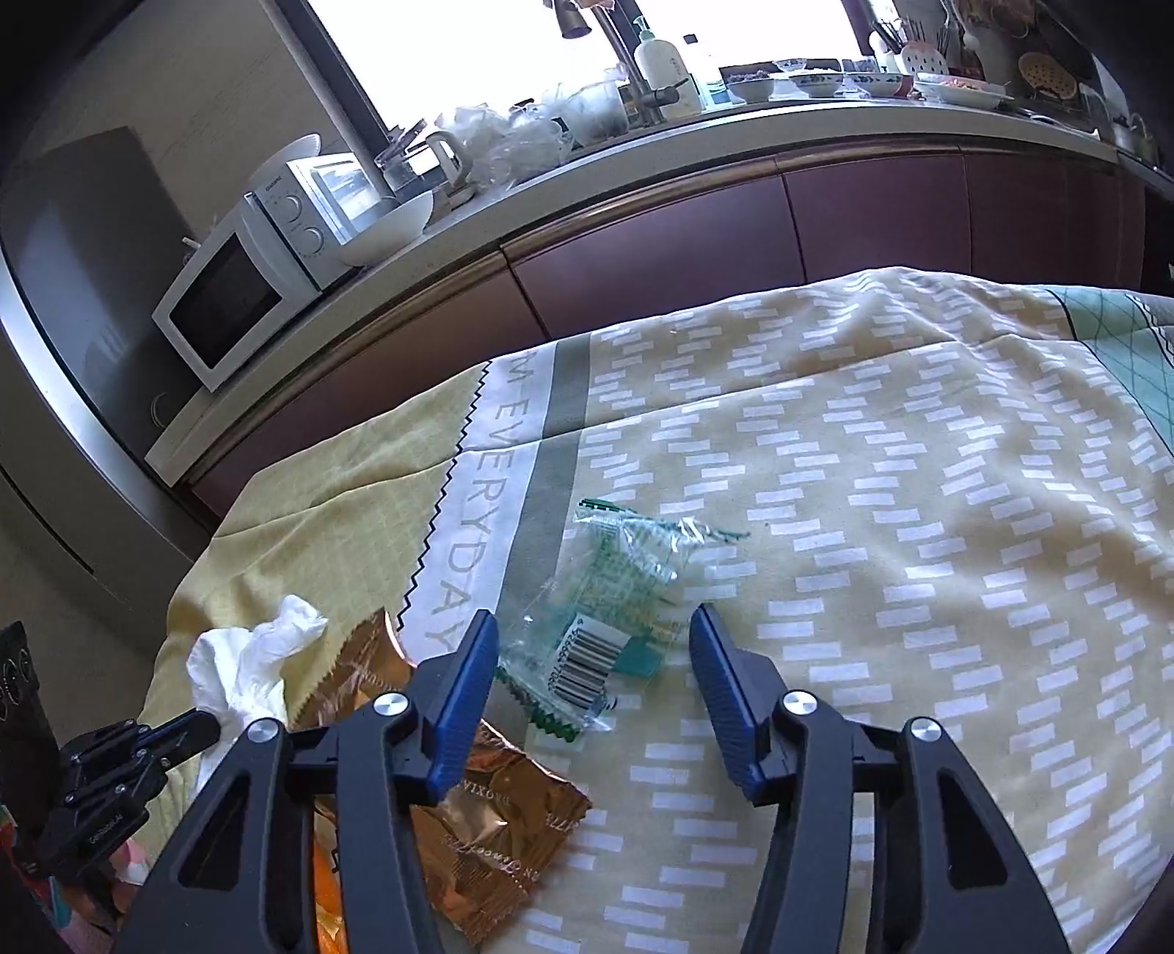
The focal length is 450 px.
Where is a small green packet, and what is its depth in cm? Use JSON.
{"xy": [613, 610], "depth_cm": 13.1}
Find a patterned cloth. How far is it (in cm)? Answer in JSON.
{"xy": [947, 488], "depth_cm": 11.2}
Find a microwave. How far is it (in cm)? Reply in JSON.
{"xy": [266, 260], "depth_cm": 50.4}
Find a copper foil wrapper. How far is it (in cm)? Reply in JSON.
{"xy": [486, 842], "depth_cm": 9.7}
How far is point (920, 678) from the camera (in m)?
0.087
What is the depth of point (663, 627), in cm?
13.0
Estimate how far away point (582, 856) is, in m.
0.094
